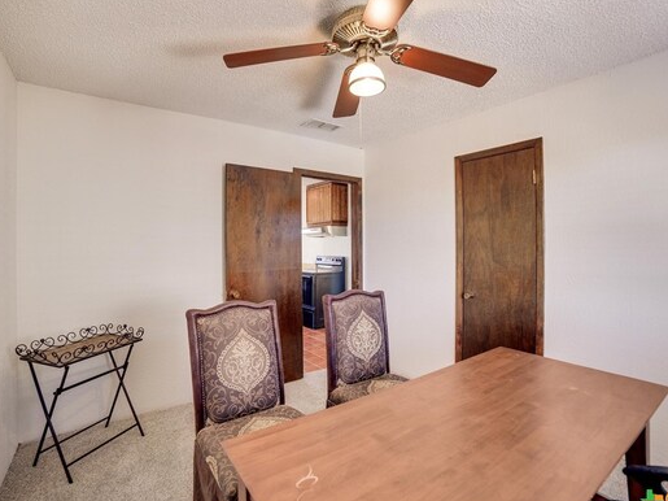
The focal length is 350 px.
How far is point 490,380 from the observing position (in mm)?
1571

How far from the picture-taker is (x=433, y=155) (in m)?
3.31

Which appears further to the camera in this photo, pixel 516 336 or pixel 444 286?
pixel 444 286

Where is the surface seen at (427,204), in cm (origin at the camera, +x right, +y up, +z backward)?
(91, 45, -337)

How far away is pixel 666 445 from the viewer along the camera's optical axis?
2.00 metres

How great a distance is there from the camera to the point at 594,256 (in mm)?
2290

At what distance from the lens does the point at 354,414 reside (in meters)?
1.28

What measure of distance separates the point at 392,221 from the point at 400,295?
0.79 meters

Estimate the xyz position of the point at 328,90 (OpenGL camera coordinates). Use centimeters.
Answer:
(-4, 116, -251)

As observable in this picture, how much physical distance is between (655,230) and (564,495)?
1914mm

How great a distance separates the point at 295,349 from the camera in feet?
11.4

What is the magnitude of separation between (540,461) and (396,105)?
2.54 metres

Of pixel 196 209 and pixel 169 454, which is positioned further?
pixel 196 209

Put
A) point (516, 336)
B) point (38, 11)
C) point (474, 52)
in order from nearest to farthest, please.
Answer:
point (38, 11) < point (474, 52) < point (516, 336)

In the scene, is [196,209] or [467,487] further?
[196,209]

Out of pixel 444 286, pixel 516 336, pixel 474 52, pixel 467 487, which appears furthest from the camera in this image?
pixel 444 286

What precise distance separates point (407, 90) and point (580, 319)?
201 cm

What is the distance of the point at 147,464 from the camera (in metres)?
2.13

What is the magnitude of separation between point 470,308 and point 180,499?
8.09 feet

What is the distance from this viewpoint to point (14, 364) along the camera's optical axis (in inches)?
89.9

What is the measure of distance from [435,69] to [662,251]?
1.71 m

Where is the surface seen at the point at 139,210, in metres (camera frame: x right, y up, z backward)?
(-1.54, 0.31, -2.76)

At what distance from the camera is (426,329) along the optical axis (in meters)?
3.39
